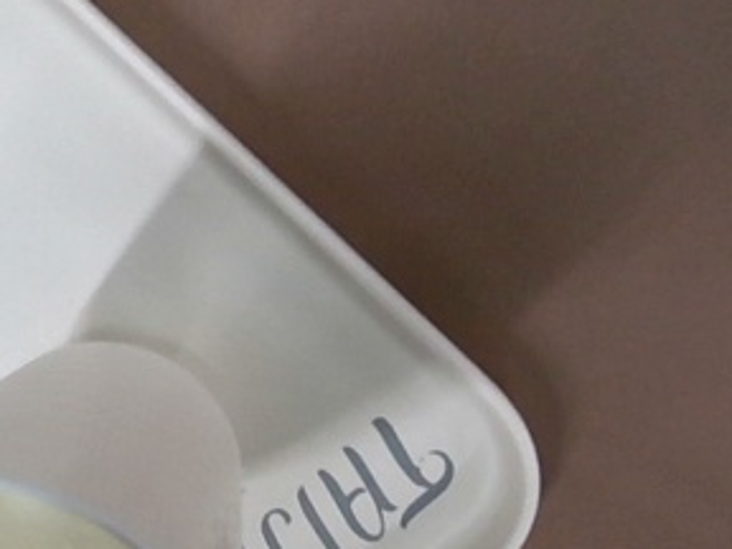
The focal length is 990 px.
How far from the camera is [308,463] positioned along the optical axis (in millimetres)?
232

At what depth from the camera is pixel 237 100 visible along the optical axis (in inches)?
8.31

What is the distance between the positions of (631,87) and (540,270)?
0.043 metres

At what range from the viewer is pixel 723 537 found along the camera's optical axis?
236 millimetres

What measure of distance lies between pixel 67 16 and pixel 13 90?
2.1 cm

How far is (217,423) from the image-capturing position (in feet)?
0.703

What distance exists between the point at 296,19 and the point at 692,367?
11.5 cm

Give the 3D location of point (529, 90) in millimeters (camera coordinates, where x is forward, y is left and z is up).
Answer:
(207, -34, 38)

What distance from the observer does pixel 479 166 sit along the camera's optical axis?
0.212m

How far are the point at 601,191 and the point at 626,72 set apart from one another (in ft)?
0.083

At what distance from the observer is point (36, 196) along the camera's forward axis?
218 millimetres

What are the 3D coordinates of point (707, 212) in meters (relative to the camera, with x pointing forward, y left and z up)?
(0.213, -0.072, 0.013)

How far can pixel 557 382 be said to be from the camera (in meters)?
0.226

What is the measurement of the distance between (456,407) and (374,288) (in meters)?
0.034

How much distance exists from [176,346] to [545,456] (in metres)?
0.089

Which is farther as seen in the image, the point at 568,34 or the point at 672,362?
the point at 672,362

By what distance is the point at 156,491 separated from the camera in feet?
0.495

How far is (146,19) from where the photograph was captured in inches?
8.15

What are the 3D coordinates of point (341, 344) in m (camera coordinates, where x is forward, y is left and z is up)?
(0.222, 0.006, -0.016)
